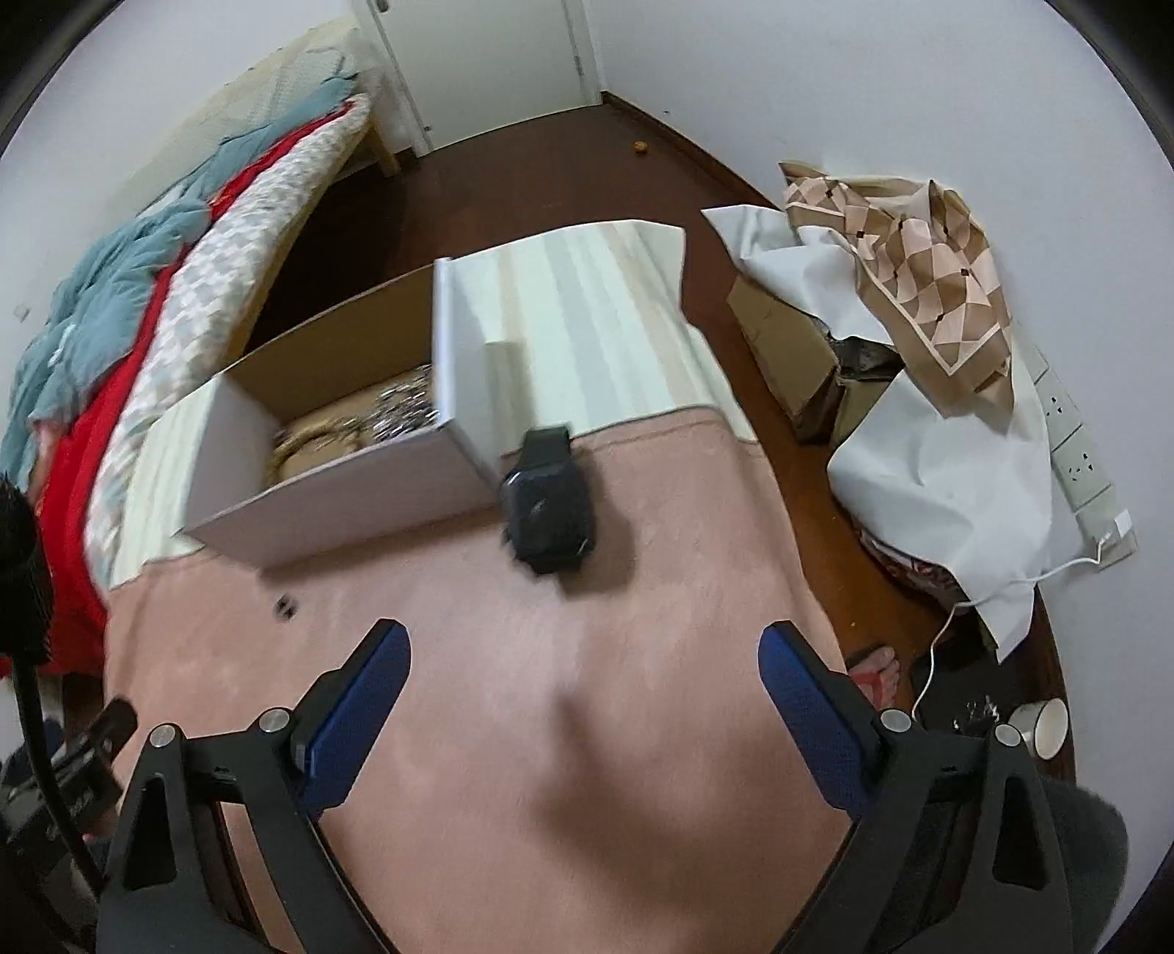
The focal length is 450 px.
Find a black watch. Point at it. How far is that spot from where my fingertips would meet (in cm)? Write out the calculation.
Where the fingertips would meet: pixel (586, 623), depth: about 12.9 cm
Black watch: pixel (547, 505), depth: about 16.7 cm
Forward = object depth - fingertip depth = 16.7 - 12.9 = 3.8 cm
Right of the fingertips: about -1.4 cm
Down from the fingertips: about -3.4 cm
Distance = sqrt(forward^2 + right^2 + down^2) = sqrt(3.8^2 + (-1.4)^2 + (-3.4)^2) = 5.3 cm
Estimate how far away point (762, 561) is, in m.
0.190
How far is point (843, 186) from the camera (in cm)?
52.0
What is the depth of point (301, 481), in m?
0.165
